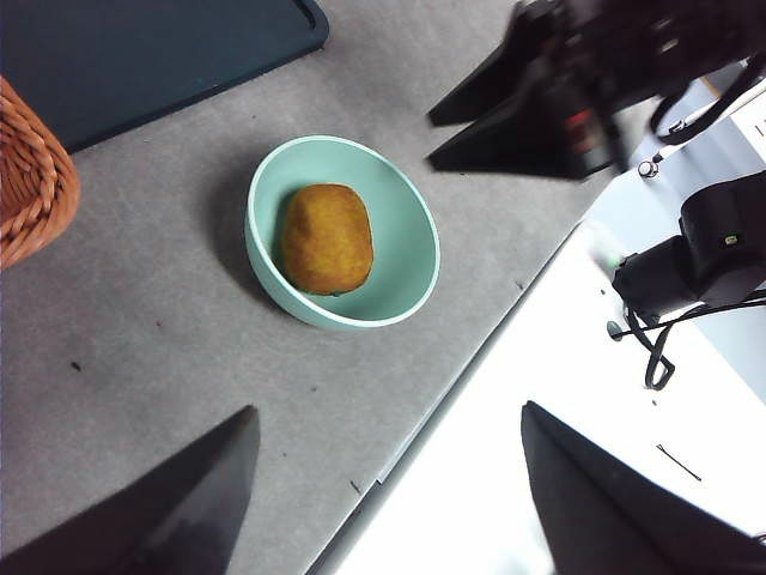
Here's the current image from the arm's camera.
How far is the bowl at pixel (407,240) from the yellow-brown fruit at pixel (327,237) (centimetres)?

6.7 centimetres.

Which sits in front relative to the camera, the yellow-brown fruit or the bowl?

The yellow-brown fruit.

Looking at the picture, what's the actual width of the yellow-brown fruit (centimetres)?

5.4 centimetres.

